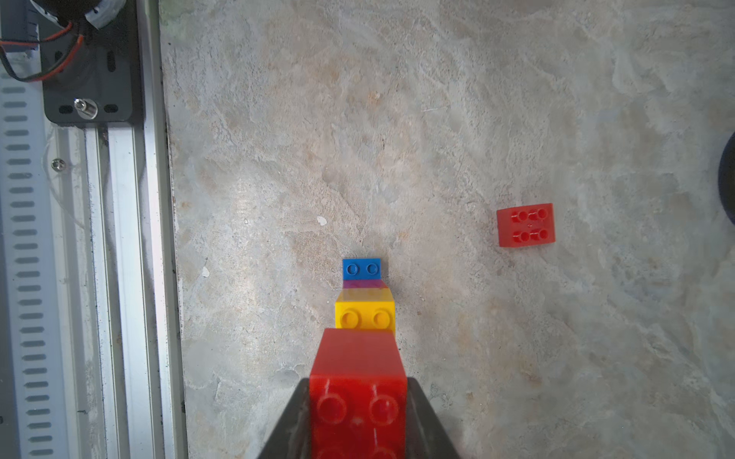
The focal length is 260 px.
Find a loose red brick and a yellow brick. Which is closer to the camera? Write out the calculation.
Loose red brick: at (525, 224), depth ~ 22.1 cm
Yellow brick: at (365, 316), depth ~ 12.9 cm
Compare the depths: 12.9 < 22.1
Closer to the camera: yellow brick
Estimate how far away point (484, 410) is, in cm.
24.1
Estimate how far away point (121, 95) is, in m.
0.215
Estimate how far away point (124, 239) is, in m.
0.227
